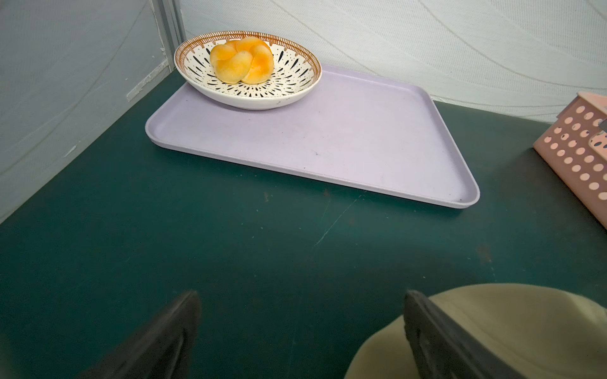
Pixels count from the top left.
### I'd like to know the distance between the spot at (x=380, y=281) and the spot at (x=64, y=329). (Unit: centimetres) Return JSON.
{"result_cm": 21.3}

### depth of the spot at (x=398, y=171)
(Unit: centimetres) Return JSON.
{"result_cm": 25.3}

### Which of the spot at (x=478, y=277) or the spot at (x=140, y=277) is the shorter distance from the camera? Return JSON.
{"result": "spot at (x=140, y=277)"}

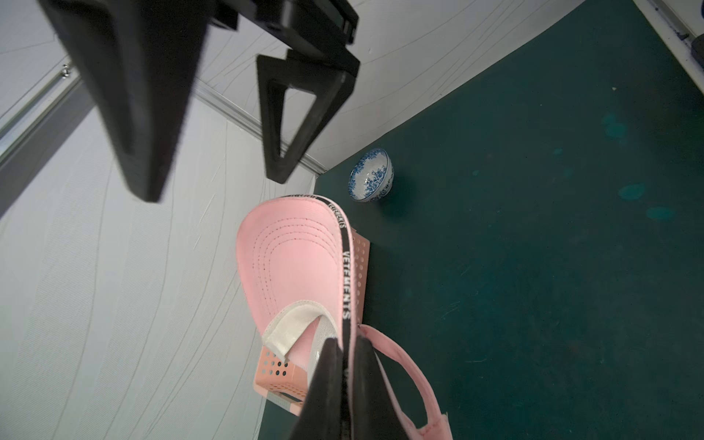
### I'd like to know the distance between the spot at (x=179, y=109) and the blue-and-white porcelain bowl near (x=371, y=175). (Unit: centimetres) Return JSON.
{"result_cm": 49.7}

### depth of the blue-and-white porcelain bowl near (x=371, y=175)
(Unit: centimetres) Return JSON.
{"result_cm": 55.9}

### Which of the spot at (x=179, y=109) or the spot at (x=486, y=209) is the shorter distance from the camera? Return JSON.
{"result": "spot at (x=179, y=109)"}

